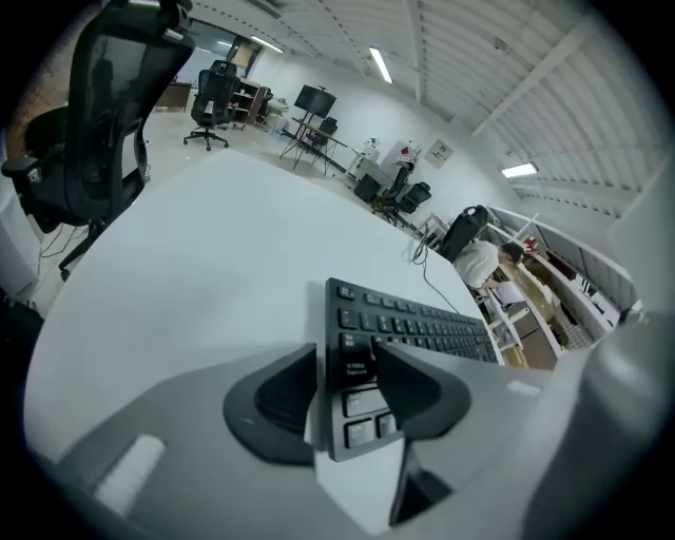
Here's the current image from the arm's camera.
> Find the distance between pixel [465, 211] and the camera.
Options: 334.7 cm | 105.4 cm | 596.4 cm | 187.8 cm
105.4 cm
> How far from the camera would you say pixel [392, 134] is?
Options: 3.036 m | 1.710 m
3.036 m
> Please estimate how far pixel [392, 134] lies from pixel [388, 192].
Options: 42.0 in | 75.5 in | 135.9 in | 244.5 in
75.5 in
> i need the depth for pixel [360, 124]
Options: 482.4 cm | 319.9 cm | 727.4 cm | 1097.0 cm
319.9 cm
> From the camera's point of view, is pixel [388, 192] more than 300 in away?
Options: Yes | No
No
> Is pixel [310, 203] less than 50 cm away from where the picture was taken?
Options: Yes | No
Yes
